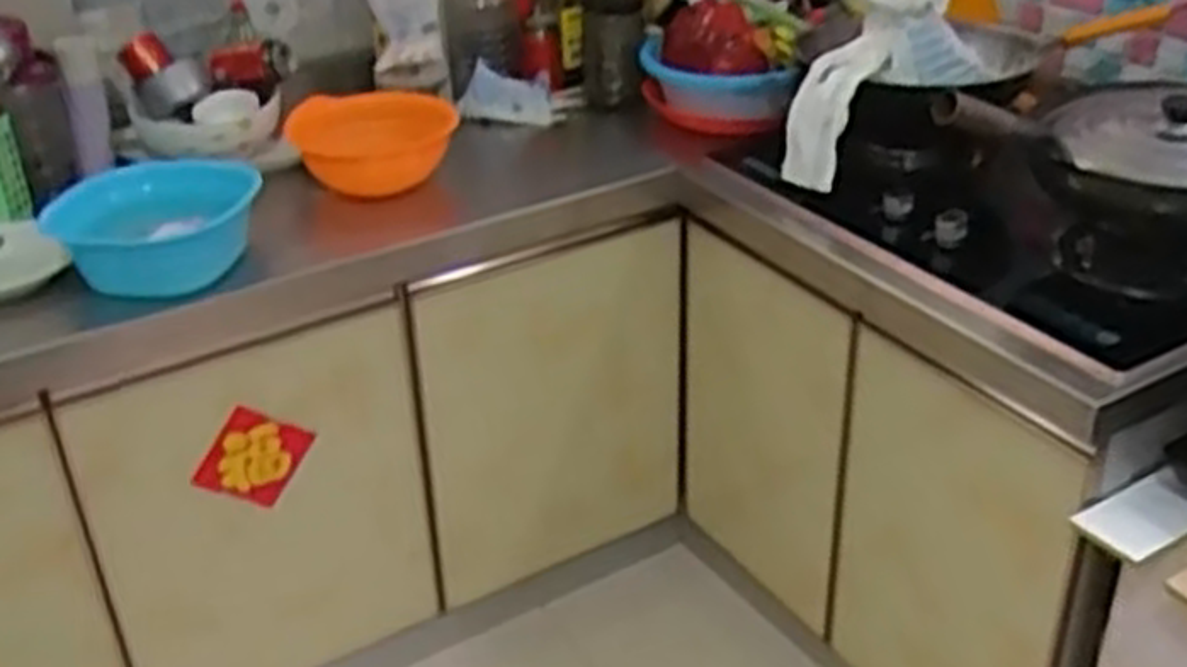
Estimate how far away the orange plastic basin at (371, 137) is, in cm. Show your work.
Edges: (283, 126), (458, 126)
Real size ≈ 24.9 cm
Size in pixels = 458 - 283 = 175 px
Focal length ≈ 1230 px
Depth = focal length × real size / size in pixels = 1230 × 24.9 / 175 = 175.0 cm
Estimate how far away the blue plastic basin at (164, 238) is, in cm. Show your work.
Edges: (37, 222), (249, 222)
Real size ≈ 26.4 cm
Size in pixels = 249 - 37 = 212 px
Depth = focal length × real size / size in pixels = 1230 × 26.4 / 212 = 153.2 cm
